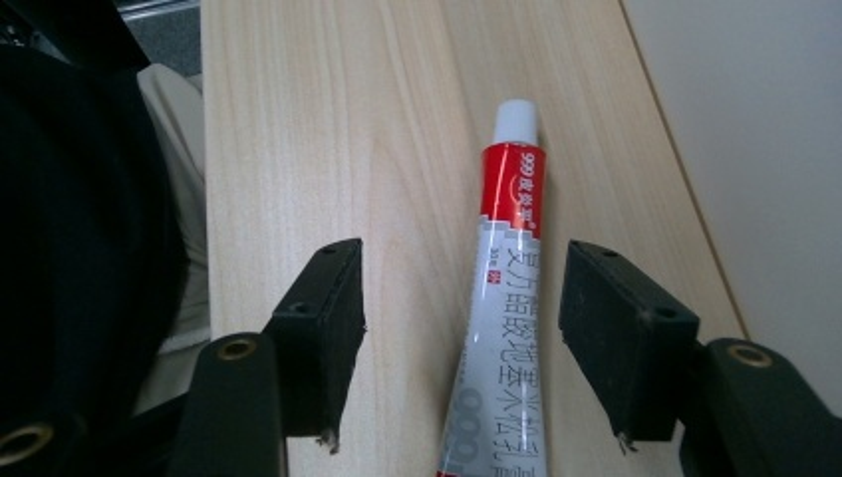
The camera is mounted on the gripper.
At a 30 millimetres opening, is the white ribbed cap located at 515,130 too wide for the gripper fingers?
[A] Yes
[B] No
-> B
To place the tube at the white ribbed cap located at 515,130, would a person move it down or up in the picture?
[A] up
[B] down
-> A
